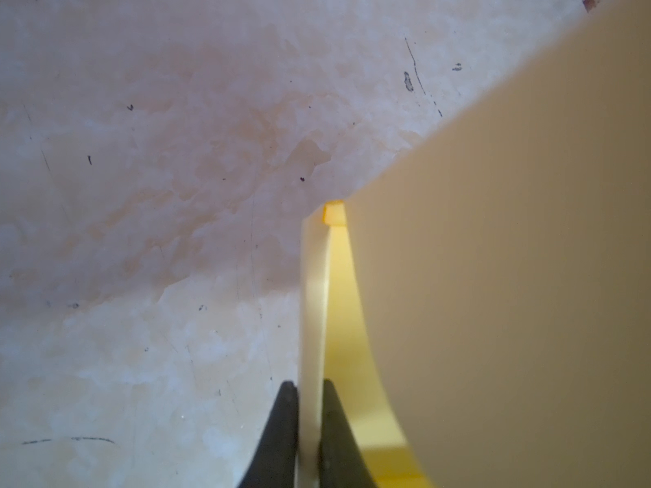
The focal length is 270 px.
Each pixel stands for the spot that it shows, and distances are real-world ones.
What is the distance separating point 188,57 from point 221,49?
0.095 ft

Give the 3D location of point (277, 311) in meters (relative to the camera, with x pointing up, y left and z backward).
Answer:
(-0.049, 0.038, -0.211)

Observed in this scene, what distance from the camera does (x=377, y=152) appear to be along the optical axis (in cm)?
26.9

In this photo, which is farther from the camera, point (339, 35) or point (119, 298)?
point (339, 35)

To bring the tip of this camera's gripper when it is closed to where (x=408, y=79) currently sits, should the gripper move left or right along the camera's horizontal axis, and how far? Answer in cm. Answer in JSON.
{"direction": "right", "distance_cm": 9.5}

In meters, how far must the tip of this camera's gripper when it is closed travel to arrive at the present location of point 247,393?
0.121

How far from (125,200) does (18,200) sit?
62 millimetres

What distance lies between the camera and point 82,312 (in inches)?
6.59

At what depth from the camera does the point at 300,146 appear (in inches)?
9.54

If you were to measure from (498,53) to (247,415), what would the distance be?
0.462 meters

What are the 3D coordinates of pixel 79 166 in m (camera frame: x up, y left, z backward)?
(0.052, 0.175, -0.180)

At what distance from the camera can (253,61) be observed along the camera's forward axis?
242 mm

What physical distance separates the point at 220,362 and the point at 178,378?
0.094 ft

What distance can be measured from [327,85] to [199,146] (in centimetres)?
13.5

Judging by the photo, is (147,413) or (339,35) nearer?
(147,413)

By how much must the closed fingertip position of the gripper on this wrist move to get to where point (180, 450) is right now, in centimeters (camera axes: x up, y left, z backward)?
(-7.7, 8.8, -7.8)

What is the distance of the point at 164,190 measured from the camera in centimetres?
19.7

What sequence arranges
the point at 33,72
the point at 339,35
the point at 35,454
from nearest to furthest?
1. the point at 35,454
2. the point at 33,72
3. the point at 339,35

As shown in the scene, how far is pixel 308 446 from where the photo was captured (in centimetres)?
7.4

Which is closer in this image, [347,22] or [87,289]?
[87,289]

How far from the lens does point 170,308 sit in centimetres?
18.6

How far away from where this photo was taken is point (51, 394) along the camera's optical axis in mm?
155

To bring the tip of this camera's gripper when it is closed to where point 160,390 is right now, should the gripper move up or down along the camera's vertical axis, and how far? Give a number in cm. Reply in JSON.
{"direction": "down", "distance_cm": 4.2}

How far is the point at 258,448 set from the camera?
0.215 feet

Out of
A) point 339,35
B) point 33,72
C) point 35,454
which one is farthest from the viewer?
point 339,35

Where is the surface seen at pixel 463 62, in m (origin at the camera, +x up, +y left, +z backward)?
(0.199, -0.160, -0.334)

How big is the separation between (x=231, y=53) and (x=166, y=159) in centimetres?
11.0
